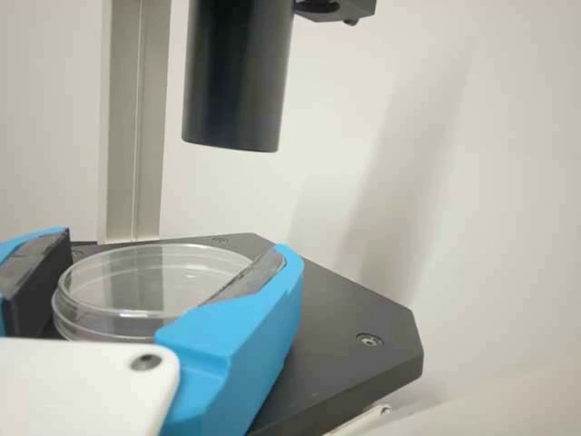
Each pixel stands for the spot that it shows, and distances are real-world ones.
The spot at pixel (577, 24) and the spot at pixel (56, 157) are 0.797 m apart.
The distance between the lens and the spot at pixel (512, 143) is 0.311 m.
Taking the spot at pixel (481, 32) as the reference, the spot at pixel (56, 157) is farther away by 0.435 m.
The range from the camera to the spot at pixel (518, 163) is 0.310 m.
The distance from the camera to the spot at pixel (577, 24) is 0.282 m.
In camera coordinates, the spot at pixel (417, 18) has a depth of 0.339 m.
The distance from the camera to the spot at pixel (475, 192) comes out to 0.328 m.
